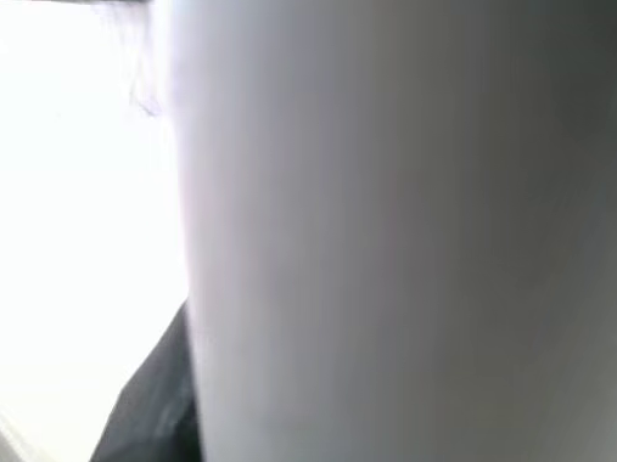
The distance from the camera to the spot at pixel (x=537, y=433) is six centimetres.
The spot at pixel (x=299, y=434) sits six centimetres from the camera.
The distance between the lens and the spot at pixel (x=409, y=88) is four centimetres.
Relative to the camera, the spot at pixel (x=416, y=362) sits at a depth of six centimetres.
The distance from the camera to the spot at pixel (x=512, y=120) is five centimetres.
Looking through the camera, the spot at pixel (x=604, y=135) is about five centimetres away.
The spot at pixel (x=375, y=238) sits five centimetres from the camera.
